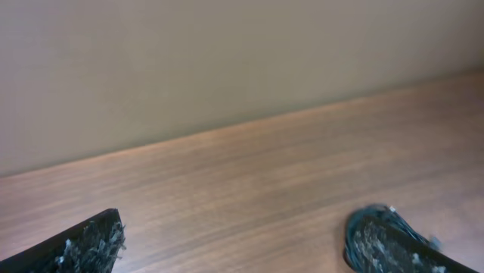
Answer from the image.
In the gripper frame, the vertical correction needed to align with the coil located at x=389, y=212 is 193 mm down.
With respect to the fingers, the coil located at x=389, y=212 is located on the right.
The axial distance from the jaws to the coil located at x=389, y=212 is 212 mm.
